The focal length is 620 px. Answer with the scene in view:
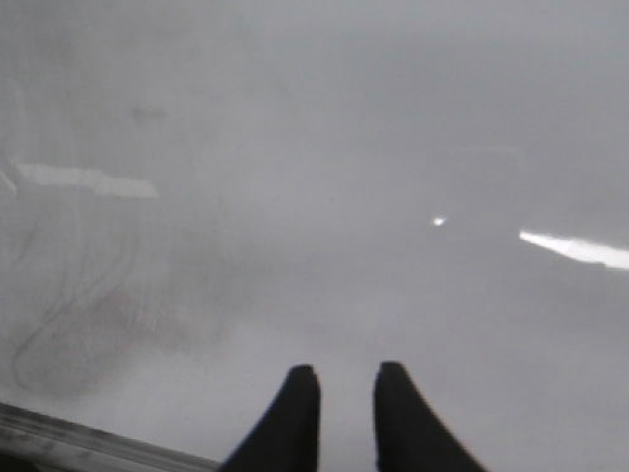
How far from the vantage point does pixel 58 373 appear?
10.53 inches

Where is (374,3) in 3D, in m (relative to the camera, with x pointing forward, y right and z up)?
(0.220, 0.021, 0.082)

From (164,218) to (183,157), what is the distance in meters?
0.025

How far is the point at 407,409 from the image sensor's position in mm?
92

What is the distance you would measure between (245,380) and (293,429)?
0.163m

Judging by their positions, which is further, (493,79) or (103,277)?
(103,277)

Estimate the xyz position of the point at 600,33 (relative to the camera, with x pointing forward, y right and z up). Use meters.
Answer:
(0.201, 0.094, 0.067)

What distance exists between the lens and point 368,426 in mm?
236

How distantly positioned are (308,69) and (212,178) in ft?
0.183

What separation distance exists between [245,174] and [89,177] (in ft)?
0.216

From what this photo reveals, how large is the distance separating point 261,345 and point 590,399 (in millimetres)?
122

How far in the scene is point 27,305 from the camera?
10.57 inches

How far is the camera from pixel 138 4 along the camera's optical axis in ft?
0.799

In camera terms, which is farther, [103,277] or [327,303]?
[103,277]

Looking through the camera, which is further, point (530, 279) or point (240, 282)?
point (240, 282)

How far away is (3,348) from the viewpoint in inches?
10.76

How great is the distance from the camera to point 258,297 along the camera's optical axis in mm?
242

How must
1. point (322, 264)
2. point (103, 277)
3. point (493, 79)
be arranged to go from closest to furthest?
point (493, 79)
point (322, 264)
point (103, 277)

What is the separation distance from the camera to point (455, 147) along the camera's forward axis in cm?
21.8

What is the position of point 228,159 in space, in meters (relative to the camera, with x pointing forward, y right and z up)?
(0.240, -0.033, 0.029)

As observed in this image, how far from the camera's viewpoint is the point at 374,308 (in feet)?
0.758

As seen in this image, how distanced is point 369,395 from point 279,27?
5.55 inches

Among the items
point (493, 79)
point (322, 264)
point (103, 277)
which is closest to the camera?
point (493, 79)
